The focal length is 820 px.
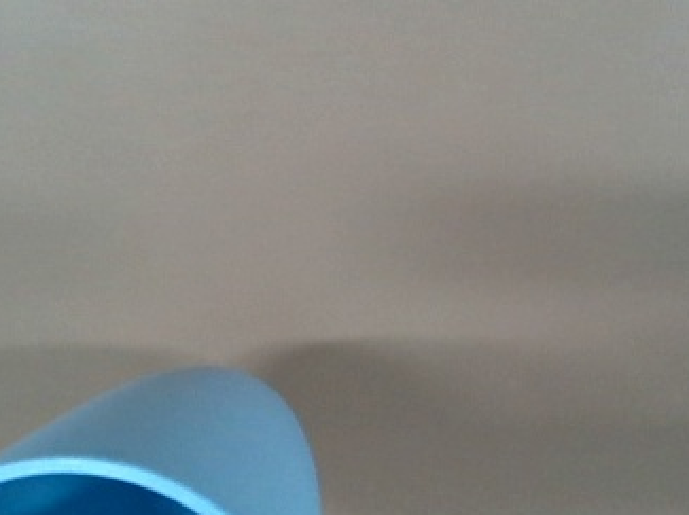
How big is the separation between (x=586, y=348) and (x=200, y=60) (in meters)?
0.155

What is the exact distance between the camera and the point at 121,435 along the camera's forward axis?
150 mm

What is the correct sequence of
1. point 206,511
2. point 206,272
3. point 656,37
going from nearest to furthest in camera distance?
1. point 206,511
2. point 656,37
3. point 206,272

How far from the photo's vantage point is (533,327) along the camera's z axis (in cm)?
27.1

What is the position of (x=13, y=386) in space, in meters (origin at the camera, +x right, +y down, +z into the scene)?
(-0.114, 0.045, 0.283)

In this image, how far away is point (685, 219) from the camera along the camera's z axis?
0.261 metres

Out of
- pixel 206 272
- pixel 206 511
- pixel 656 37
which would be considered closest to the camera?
pixel 206 511

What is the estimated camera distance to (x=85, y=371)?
0.280 meters

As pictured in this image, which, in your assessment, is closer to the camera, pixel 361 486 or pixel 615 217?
pixel 615 217

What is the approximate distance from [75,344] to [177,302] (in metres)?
0.039

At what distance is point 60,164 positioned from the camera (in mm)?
264

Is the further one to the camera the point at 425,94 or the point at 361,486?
the point at 361,486

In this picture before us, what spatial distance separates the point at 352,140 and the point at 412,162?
2.0cm

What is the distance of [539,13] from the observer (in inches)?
9.79

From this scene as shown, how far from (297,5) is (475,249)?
9.3cm

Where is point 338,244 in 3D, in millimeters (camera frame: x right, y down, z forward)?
(-2, -4, 267)

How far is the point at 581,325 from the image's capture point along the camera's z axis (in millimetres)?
270

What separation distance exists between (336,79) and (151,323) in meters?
0.100

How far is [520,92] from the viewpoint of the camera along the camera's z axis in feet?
0.834

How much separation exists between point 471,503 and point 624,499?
55 mm

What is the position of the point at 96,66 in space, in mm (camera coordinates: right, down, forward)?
(-75, -58, 257)

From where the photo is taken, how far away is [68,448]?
13.9cm
